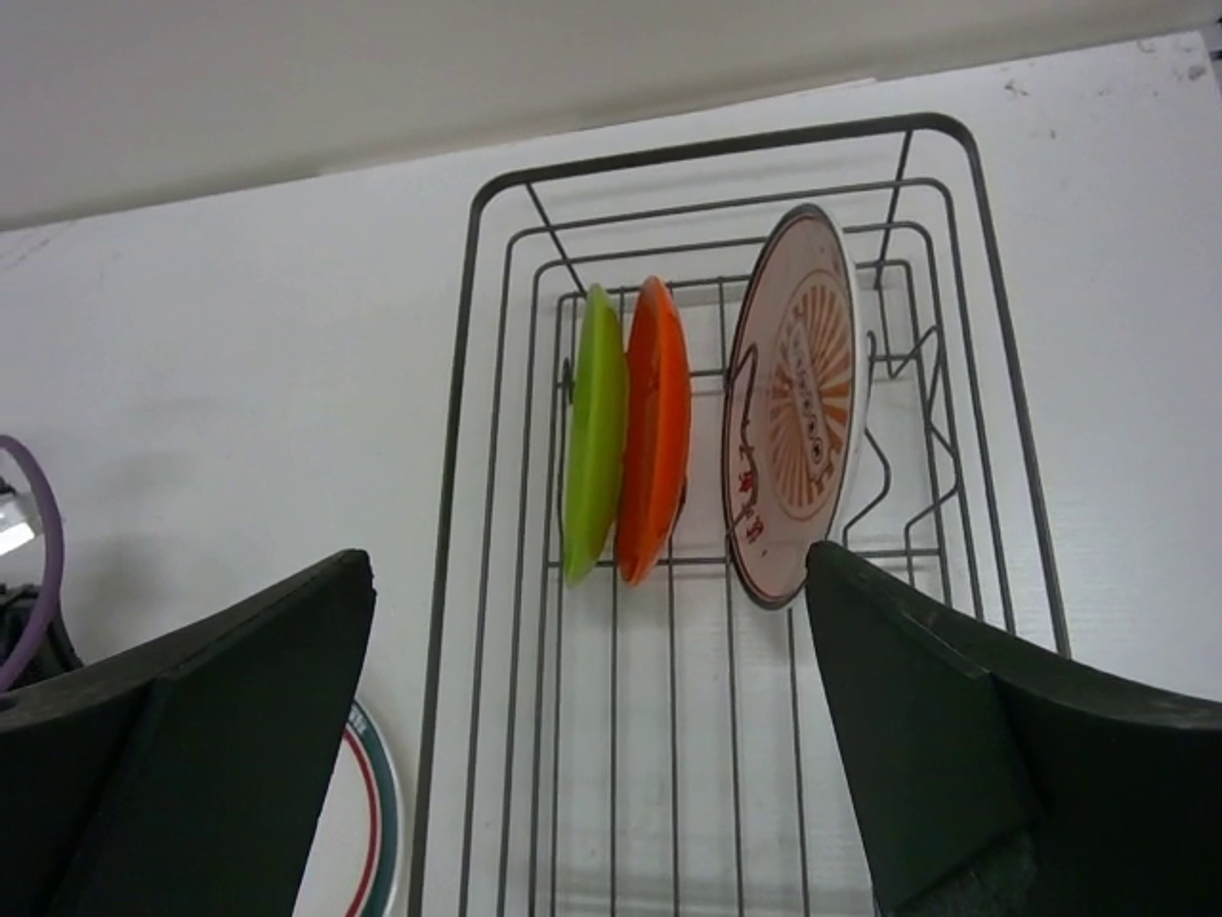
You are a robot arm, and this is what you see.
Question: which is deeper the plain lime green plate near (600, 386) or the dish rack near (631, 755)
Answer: dish rack

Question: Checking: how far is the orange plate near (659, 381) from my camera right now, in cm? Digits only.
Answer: 30.5

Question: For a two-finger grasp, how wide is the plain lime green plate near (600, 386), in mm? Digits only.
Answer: 22

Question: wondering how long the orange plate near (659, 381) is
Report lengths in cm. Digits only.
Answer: 12.9

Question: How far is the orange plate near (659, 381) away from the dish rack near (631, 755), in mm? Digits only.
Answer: 208

